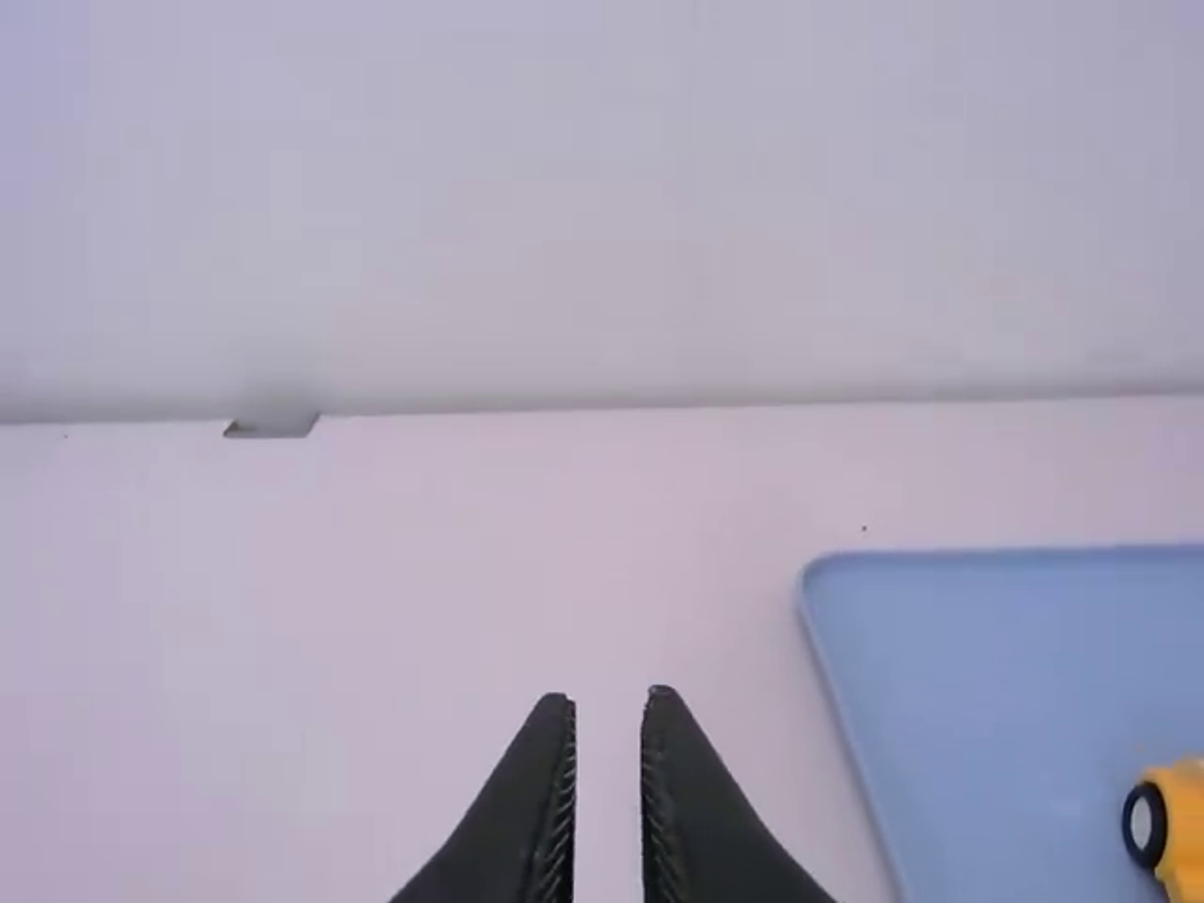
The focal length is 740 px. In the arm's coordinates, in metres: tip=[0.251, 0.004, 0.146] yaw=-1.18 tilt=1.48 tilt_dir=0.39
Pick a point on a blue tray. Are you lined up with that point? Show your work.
Blue tray: at (1009, 685)
Spot straight below the gripper: below the image
Error right in the image ≈ 0.180 m
Error up in the image ≈ 0.172 m
Image right, in the arm's axes = (cos(yaw), sin(yaw)) = (cos(-1.18), sin(-1.18)) = (0.381, -0.925)
Image up, in the arm's axes = (-sin(yaw), cos(yaw)) = (0.925, 0.381)
Move = error right × image right + error up × image up = 0.180 × (0.381, -0.925) + 0.172 × (0.925, 0.381) = (0.228, -0.101) m
Target = tip + move = (0.251, 0.004) + (0.228, -0.101) = (0.479, -0.097) m
Length of the move = √(0.228² + (-0.101)²) = 0.249 m
Lined up (within 0.02 m)? 0.249 ≥ 0.02, so no
